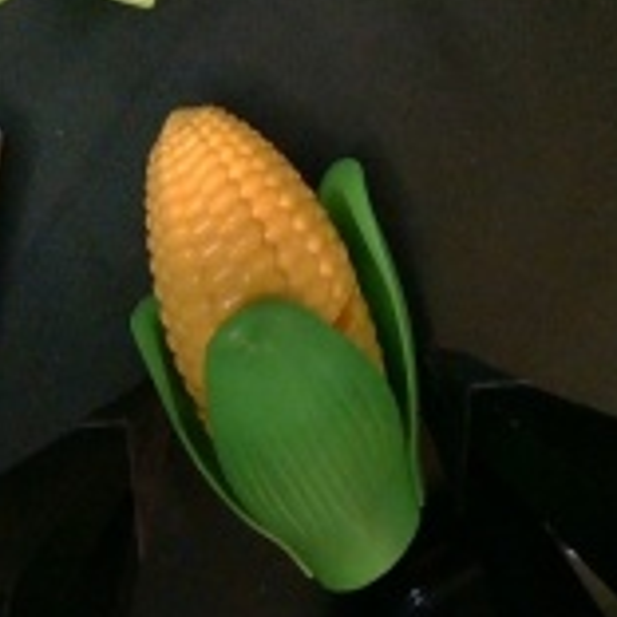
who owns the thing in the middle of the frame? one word Unknown
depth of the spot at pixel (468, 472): About 127 millimeters
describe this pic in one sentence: A toy-like ear of corn with a yellow-orange cob and green husk leaves lies on a dark surface, with black gripper parts at the lower left and right.
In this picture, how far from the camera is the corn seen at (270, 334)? About 103 millimeters
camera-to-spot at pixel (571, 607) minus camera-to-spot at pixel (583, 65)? About -21 millimeters
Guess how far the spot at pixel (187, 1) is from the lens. About 122 millimeters
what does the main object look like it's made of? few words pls Molded plastic or rubber
